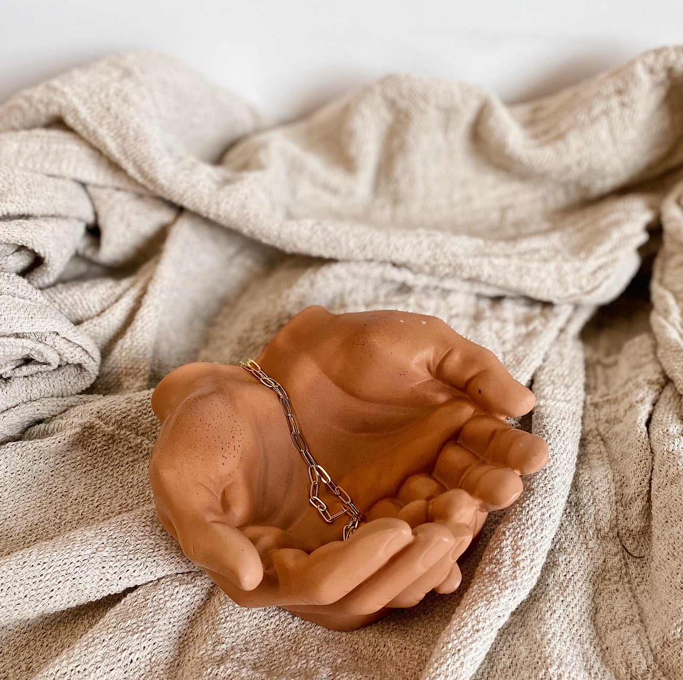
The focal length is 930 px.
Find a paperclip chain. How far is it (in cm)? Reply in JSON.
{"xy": [309, 460], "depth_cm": 39.1}
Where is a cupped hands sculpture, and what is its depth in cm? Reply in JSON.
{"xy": [368, 445], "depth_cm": 39.5}
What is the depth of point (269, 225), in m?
0.493
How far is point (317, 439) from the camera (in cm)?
39.6
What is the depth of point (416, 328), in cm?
39.2
